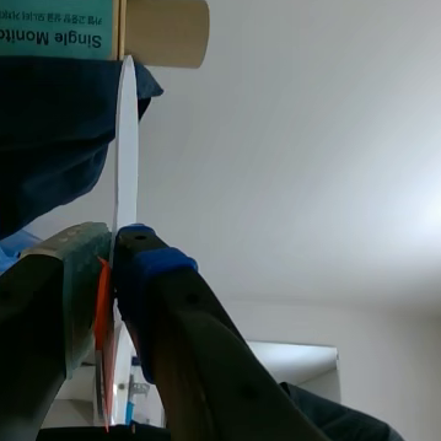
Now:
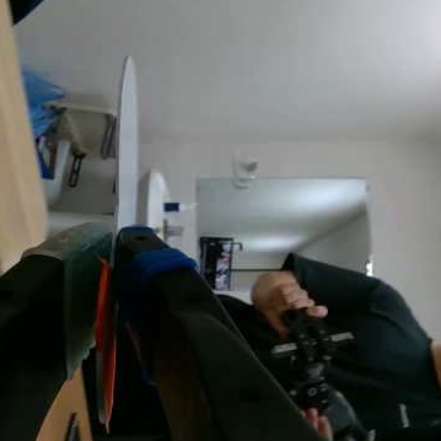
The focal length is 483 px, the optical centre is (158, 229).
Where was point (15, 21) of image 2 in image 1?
[2, 236]
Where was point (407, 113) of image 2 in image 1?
[375, 289]
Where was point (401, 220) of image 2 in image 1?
[371, 394]
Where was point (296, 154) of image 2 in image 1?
[268, 316]
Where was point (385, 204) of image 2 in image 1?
[355, 375]
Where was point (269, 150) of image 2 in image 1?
[241, 310]
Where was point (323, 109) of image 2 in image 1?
[296, 279]
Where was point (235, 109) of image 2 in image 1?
[210, 271]
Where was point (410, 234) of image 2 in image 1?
[382, 409]
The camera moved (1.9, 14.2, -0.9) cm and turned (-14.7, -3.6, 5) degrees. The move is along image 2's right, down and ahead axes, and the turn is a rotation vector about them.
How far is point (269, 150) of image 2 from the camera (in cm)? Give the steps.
Match in image 1: (241, 310)
Lens distortion: small
Corrected for the turn = (241, 310) rotated by (14.7, 3.6, -5) degrees = (273, 177)
Parallax in y = 177 − 150 = 27 px
Pixels from centre = 177 − 229 = -52 px
Depth = (focal length × move down − pixels from centre × move ahead) / parallax = (483 × 14.2 − (-52) × (-0.9)) / 27 = (6858.6 − 46.8) / 27 = 6811.8 / 27 = 252.3 cm
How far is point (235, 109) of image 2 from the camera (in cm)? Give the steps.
Match in image 1: (210, 271)
Lens distortion: small
Corrected for the turn = (210, 271) rotated by (14.7, 3.6, -5) degrees = (240, 140)
Parallax in y = 140 − 109 = 31 px
Pixels from centre = 140 − 229 = -89 px
Depth = (focal length × move down − pixels from centre × move ahead) / parallax = (483 × 14.2 − (-89) × (-0.9)) / 31 = (6858.6 − 80.1) / 31 = 6778.5 / 31 = 218.7 cm
